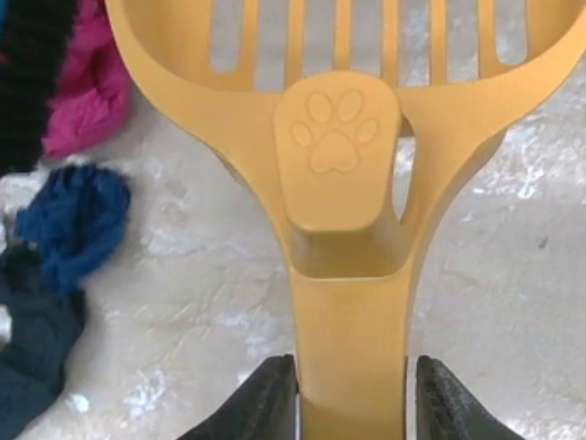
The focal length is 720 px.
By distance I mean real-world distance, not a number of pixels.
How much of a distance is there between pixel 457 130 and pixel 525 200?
197 mm

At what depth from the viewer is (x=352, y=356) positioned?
4.67 inches

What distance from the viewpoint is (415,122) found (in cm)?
12.8

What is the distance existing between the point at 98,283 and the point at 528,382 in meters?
0.20

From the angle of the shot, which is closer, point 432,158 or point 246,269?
point 432,158

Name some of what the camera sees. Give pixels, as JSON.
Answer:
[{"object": "dustpan", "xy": [361, 10]}]

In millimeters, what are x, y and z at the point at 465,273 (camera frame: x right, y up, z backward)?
(76, -23, -312)

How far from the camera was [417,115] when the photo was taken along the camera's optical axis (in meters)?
0.13

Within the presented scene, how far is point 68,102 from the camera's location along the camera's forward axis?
0.30 metres

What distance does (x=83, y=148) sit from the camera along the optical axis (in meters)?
0.31

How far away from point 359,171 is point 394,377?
3.5cm

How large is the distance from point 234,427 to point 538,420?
23.6 cm

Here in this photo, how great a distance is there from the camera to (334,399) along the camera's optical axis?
0.12 meters

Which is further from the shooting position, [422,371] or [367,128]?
[422,371]

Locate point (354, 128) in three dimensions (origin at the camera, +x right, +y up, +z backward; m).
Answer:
(0.009, 0.014, -0.110)

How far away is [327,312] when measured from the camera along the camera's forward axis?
4.77 inches

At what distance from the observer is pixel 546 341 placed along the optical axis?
1.010ft

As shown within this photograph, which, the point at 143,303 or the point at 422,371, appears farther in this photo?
the point at 143,303
